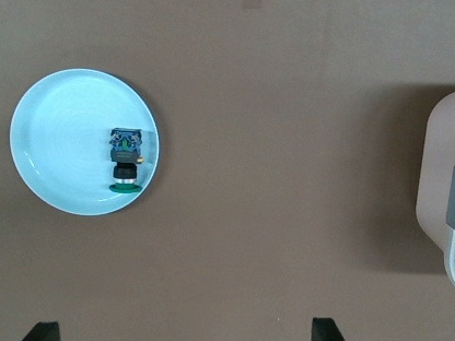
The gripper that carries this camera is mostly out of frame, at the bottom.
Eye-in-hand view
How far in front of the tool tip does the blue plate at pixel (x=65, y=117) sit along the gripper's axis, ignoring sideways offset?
37.4 centimeters
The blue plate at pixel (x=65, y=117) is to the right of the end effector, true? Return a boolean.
false
